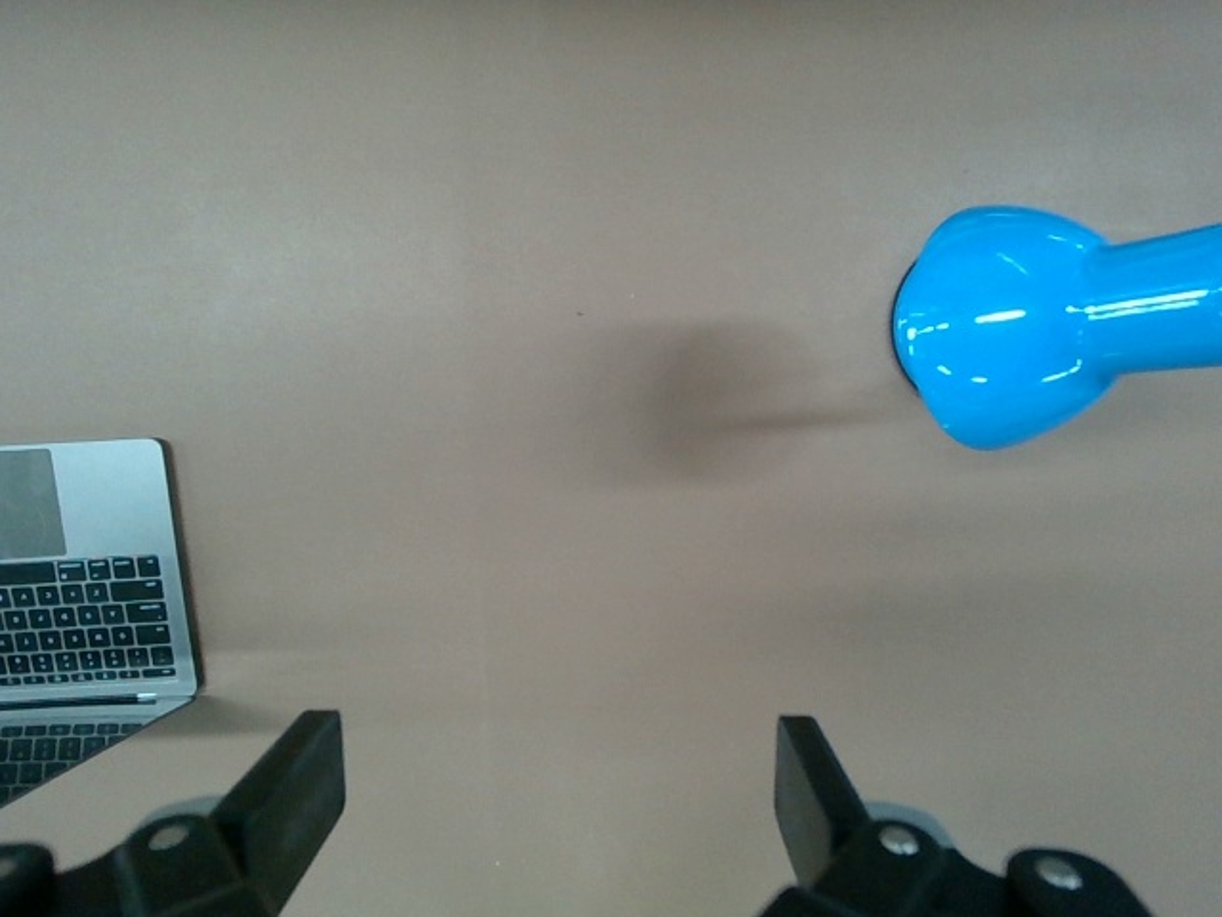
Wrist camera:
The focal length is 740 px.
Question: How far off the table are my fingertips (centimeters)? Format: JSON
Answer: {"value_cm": 42.0}

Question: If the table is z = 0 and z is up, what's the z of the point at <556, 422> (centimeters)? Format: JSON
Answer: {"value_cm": 0.0}

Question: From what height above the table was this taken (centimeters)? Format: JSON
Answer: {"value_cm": 57.3}

